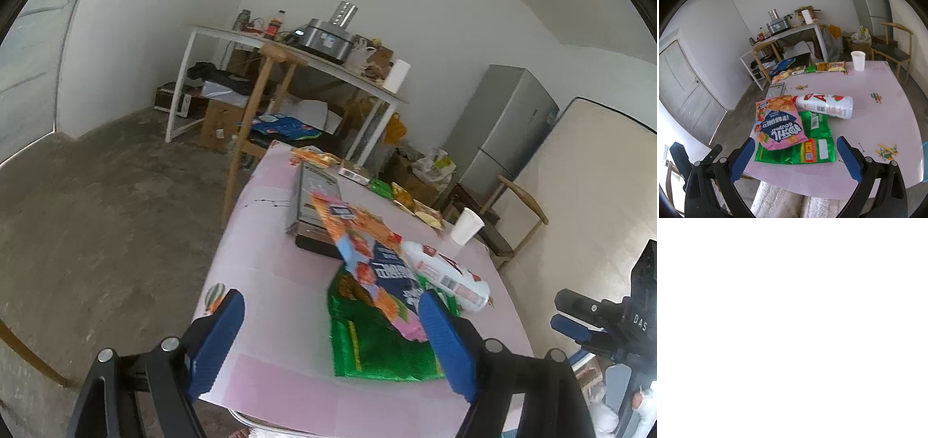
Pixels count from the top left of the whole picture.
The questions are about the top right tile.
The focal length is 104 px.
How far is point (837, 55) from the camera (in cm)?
136.8
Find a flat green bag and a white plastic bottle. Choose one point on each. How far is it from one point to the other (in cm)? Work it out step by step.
Flat green bag: pixel (810, 151), depth: about 23.0 cm
White plastic bottle: pixel (827, 104), depth: about 26.0 cm
Difference across the image: about 12.0 cm
Depth difference = 26.0 - 23.0 = 3.0 cm
Distance = sqrt(difference across the image^2 + depth difference^2) = sqrt(12.0^2 + 3.0^2) = 12.4 cm
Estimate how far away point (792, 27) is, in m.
0.990
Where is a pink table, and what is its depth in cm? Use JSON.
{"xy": [877, 117], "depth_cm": 22.8}
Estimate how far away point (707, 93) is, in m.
1.362
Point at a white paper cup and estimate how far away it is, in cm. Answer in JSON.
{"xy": [858, 61], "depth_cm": 35.3}
